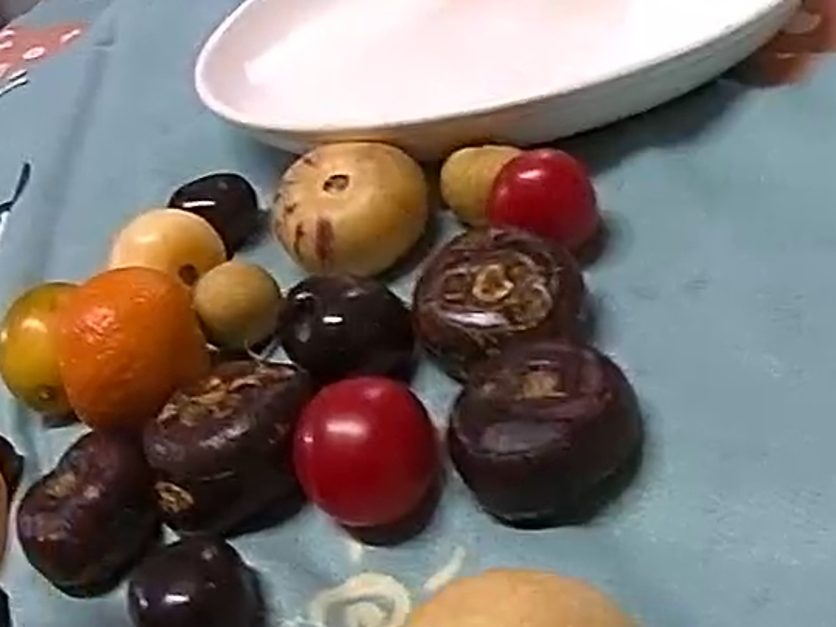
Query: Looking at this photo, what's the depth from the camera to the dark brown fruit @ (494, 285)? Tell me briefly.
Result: The depth is 23cm.
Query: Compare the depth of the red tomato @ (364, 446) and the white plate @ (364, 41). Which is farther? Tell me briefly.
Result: the white plate
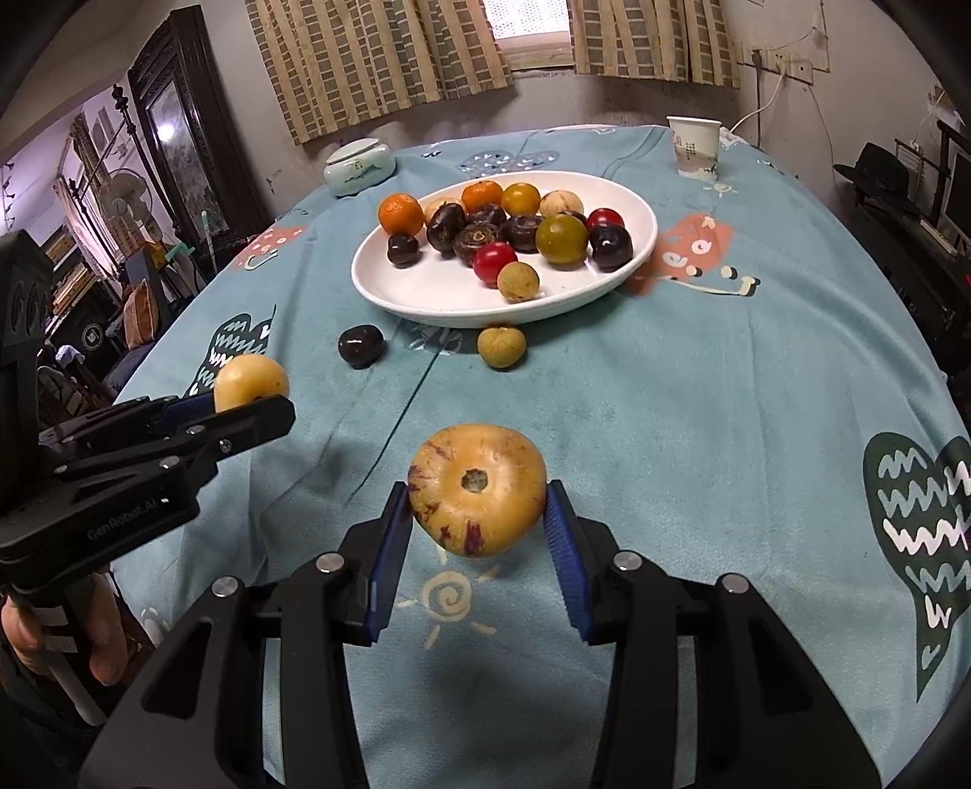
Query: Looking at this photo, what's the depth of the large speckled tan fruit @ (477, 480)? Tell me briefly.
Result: The depth is 11cm.
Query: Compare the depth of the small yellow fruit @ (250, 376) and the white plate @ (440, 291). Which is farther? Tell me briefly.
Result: the white plate
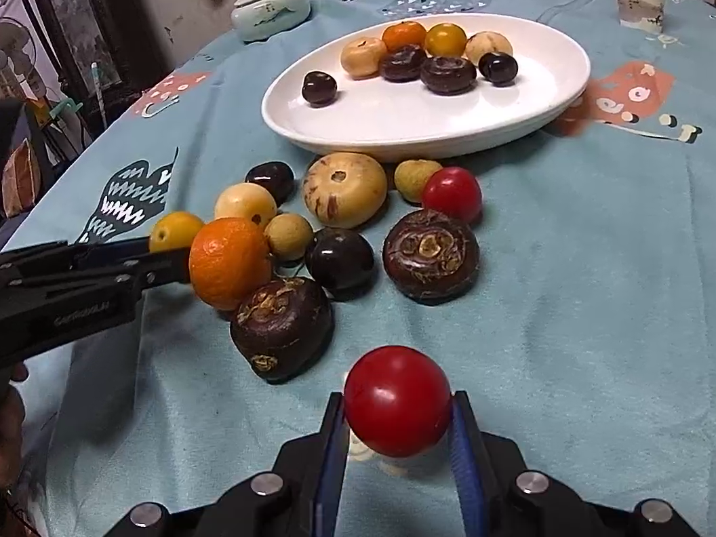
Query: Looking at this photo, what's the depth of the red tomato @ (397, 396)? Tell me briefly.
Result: The depth is 11cm.
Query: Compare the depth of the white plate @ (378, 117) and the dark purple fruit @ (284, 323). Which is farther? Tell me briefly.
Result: the white plate
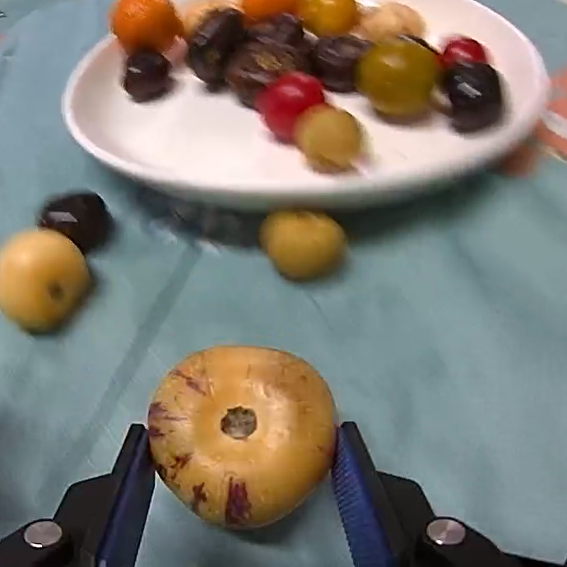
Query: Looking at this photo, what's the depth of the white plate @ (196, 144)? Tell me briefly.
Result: The depth is 24cm.
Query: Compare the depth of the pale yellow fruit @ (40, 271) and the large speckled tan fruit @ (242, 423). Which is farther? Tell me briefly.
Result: the pale yellow fruit
